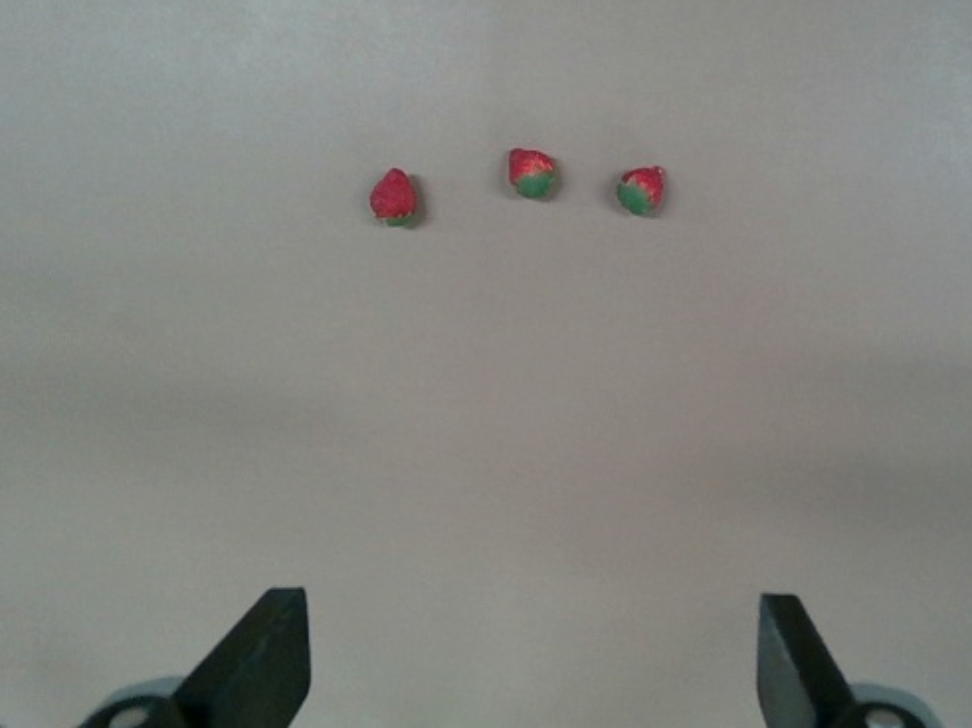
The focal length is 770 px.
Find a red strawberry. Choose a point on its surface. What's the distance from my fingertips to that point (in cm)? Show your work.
Where the fingertips would meet: pixel (540, 610), depth ≈ 16.4 cm
Red strawberry: pixel (394, 200), depth ≈ 52.7 cm
Forward = object depth − fingertip depth = 52.7 − 16.4 = 36.3 cm
Right of the fingertips ≈ -12.4 cm
Down from the fingertips ≈ -15.0 cm
Total distance = √(forward² + right² + down²) = √(36.3² + (-12.4)² + (-15.0)²) = 41.2 cm
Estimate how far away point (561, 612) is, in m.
0.627
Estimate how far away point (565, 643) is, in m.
0.634
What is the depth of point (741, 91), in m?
0.528
